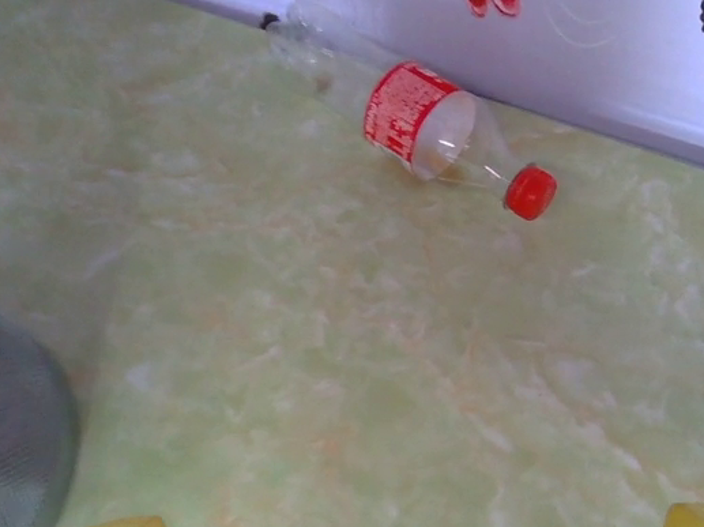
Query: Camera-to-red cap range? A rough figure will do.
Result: 32 cm
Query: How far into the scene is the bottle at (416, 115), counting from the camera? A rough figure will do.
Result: 33 cm
